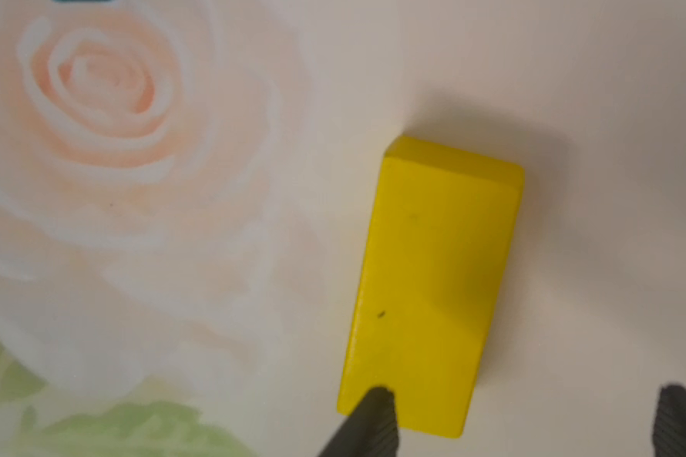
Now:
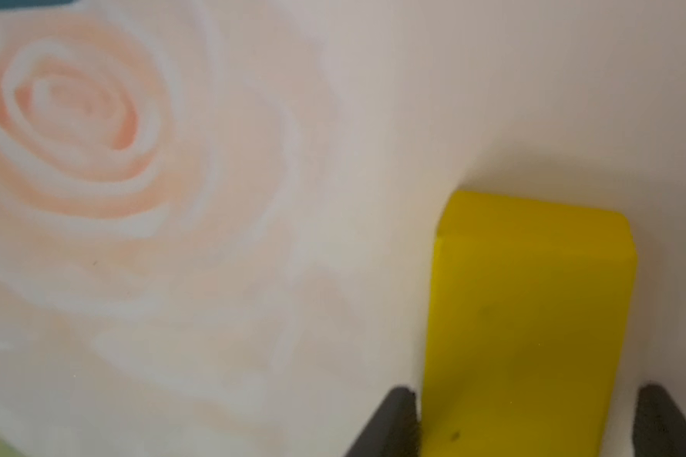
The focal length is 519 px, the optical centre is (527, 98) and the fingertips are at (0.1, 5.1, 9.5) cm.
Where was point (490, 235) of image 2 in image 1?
[423, 164]
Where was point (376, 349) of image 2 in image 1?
[332, 266]
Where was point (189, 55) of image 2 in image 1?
[198, 40]
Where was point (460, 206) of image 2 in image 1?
[402, 145]
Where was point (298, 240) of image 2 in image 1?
[275, 183]
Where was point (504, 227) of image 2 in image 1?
[431, 157]
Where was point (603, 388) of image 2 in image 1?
[495, 281]
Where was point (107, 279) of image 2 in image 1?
[120, 217]
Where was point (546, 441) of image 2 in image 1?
[449, 320]
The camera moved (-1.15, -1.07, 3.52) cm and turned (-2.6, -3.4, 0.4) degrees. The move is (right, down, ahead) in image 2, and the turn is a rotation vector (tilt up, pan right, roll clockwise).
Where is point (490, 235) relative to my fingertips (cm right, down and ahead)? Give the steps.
Same point in image 1: (423, 164)
Lens distortion: small
With the camera's turn undone = (423, 164) rotated by (2.6, 3.4, -0.4) degrees = (455, 140)
Parallax in y = 140 − 235 = -95 px
Pixels from centre = 140 − 98 = 42 px
Depth = (focal length × move down − pixels from centre × move ahead) / parallax = (519 × (-1.07) − 42 × 3.52) / (-95) = (-555.33 − 147.84) / (-95) = -703.17 / (-95) = 7.4 cm
Right of the camera ≈ -0.5 cm
Down from the camera ≈ 1.8 cm
From the fingertips = (right, down, depth) − fingertips = (-0.5, 1.8, 7.4) − (0.1, 5.1, 9.5) = (-0.6, -3.3, -2.1) cm
Would the fingertips close on that exact spot? no
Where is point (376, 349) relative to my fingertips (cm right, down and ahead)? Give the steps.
Same point in image 1: (332, 266)
Lens distortion: small
With the camera's turn undone = (332, 266) rotated by (2.6, 3.4, -0.4) degrees = (370, 238)
Parallax in y = 238 − 349 = -111 px
Pixels from centre = 238 − 98 = 140 px
Depth = (focal length × move down − pixels from centre × move ahead) / parallax = (519 × (-1.07) − 140 × 3.52) / (-111) = (-555.33 − 492.8) / (-111) = -1048.13 / (-111) = 9.4 cm
Right of the camera ≈ -2.7 cm
Down from the camera ≈ 4.3 cm
From the fingertips = (right, down, depth) − fingertips = (-2.7, 4.3, 9.4) − (0.1, 5.1, 9.5) = (-2.8, -0.8, -0.1) cm
Would the fingertips close on that exact spot? maybe
